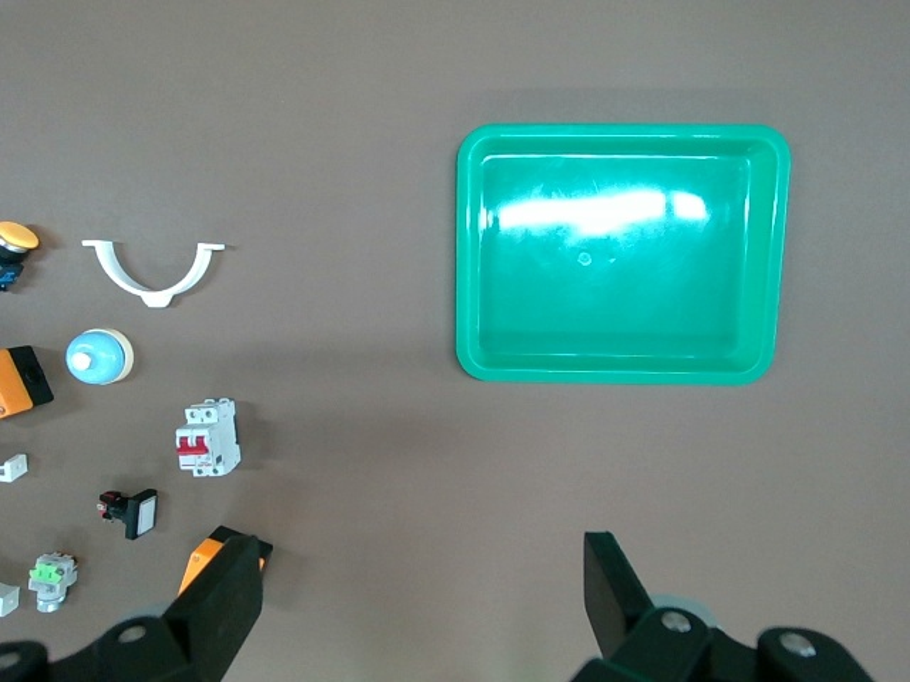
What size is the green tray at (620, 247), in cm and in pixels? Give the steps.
True size ~ 33.3 cm
Edges: (456, 252), (780, 255)
Size in the image = sqrt((780 - 456)**2 + (255 - 252)**2) = 324 px
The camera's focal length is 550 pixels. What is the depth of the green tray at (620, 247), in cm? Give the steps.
Distance from the camera = focal length * true size / size in the image = 550 * 33.3 / 324 = 56.5 cm
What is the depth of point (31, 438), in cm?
65.4
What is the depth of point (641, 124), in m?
0.572
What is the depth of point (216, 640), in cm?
12.2
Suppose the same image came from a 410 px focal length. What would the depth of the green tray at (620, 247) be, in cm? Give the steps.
Distance from the camera = focal length * true size / size in the image = 410 * 33.3 / 324 = 42.1 cm
